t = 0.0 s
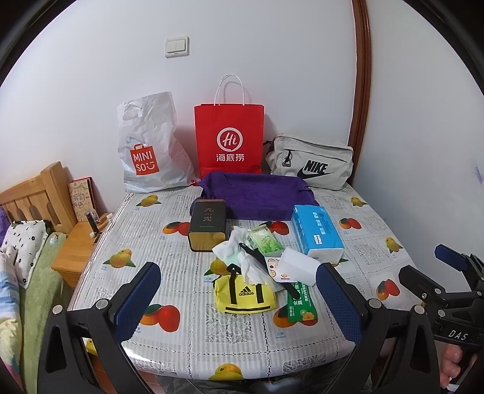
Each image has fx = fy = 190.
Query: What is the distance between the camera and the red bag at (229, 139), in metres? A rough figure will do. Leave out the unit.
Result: 0.59
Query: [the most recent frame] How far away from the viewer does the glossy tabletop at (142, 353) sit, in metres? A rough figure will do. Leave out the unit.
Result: 0.21
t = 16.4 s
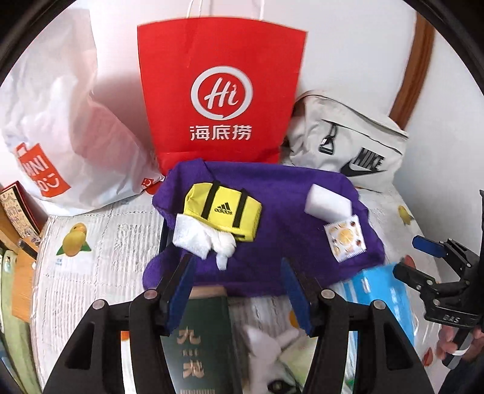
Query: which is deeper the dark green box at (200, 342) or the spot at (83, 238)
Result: spot at (83, 238)
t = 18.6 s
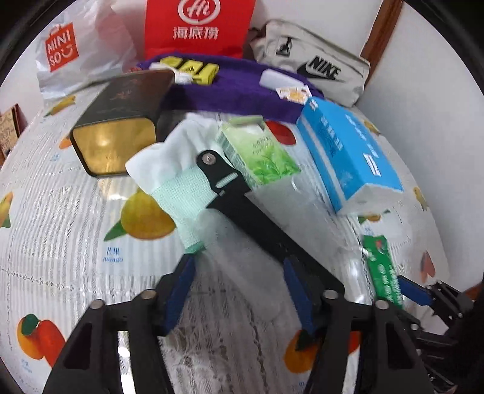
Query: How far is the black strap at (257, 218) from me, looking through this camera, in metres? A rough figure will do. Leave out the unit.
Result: 0.13
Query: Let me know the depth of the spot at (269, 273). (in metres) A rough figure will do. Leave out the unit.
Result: 0.13
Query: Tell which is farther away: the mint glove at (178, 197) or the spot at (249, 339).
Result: mint glove at (178, 197)
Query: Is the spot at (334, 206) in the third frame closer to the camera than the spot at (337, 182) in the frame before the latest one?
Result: yes
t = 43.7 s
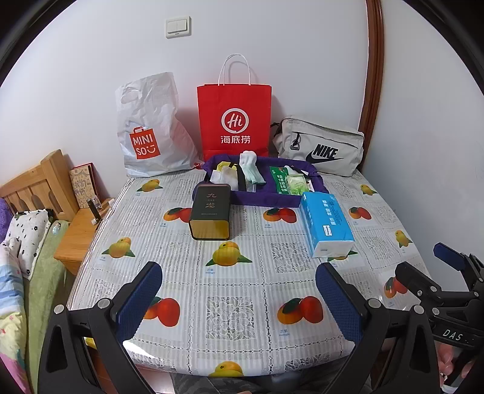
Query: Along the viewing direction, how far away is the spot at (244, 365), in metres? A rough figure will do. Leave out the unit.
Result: 0.20
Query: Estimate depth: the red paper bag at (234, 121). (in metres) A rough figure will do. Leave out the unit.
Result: 0.54
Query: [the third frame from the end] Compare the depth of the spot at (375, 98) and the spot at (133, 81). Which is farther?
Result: spot at (375, 98)
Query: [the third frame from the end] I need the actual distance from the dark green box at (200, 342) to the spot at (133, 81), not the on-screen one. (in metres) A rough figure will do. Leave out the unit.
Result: 0.42
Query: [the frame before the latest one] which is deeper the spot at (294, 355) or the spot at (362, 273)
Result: spot at (362, 273)
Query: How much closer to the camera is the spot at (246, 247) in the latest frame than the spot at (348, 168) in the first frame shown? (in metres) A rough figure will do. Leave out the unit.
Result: 0.26
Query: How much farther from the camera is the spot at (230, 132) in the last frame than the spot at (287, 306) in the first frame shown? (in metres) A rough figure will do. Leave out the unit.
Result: 0.26
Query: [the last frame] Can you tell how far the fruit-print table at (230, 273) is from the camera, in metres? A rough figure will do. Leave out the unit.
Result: 0.33
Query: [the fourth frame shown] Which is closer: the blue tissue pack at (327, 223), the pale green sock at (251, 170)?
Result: blue tissue pack
